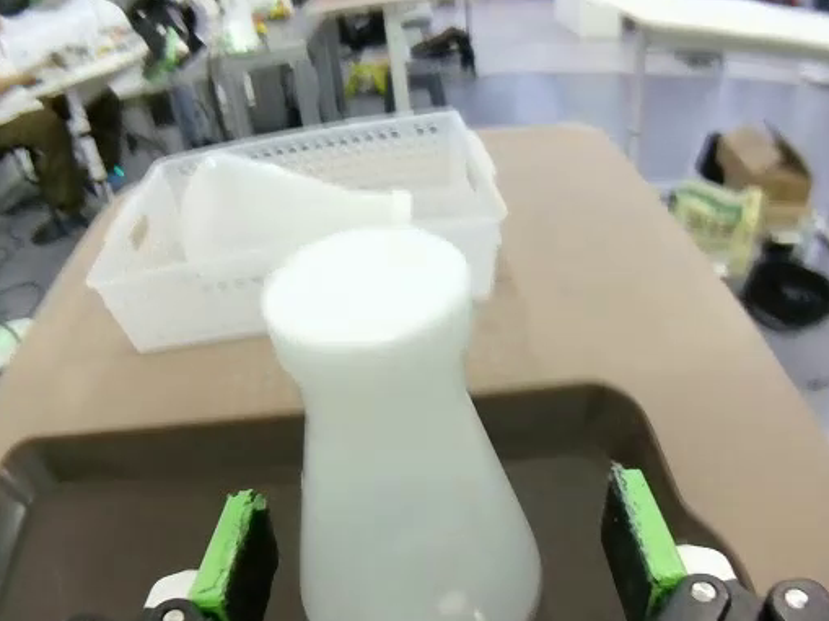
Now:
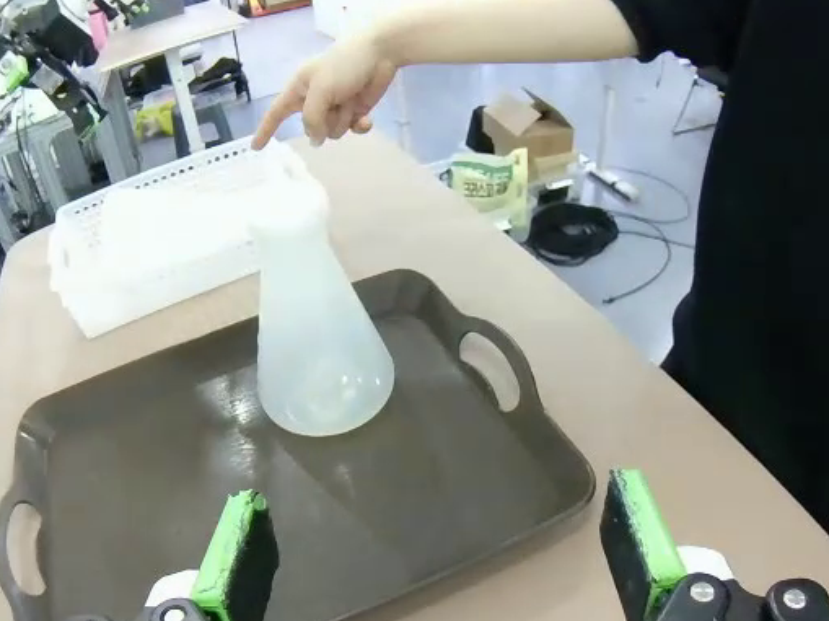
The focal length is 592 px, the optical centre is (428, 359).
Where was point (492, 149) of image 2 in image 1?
[722, 182]
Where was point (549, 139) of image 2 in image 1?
[785, 185]
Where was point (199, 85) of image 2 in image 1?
[424, 51]
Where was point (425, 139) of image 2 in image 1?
[654, 155]
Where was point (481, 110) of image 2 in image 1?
[717, 136]
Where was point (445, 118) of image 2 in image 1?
[677, 137]
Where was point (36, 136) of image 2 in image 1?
[229, 68]
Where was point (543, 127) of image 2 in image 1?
[780, 171]
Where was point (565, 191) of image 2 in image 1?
[791, 248]
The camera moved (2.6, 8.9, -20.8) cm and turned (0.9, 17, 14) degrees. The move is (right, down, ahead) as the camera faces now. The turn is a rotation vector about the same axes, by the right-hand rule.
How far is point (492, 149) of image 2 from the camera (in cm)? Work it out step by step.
Same point in image 1: (722, 182)
Lens distortion: too large to triangulate
Depth by eye ≈ 231.7 cm
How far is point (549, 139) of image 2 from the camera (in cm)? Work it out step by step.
Same point in image 1: (785, 185)
Lens distortion: too large to triangulate
Depth by eye ≈ 210.5 cm
